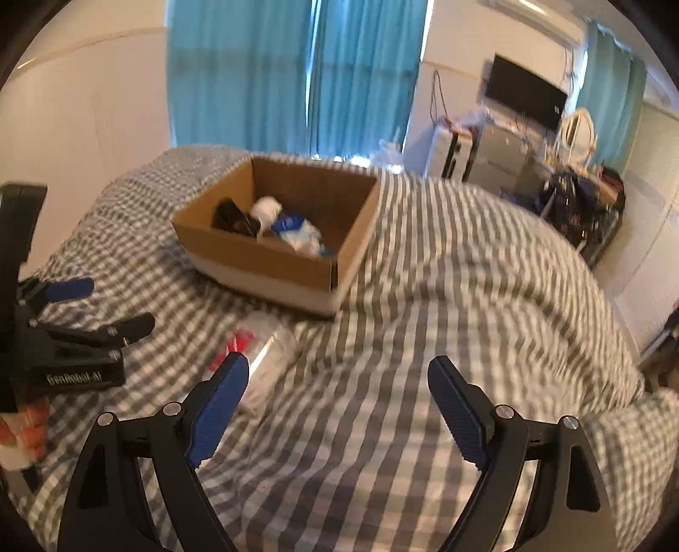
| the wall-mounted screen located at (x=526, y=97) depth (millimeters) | 1276 |
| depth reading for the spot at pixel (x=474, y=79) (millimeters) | 1398 |
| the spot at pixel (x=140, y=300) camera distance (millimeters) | 254 |
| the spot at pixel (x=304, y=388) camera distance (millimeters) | 217 |
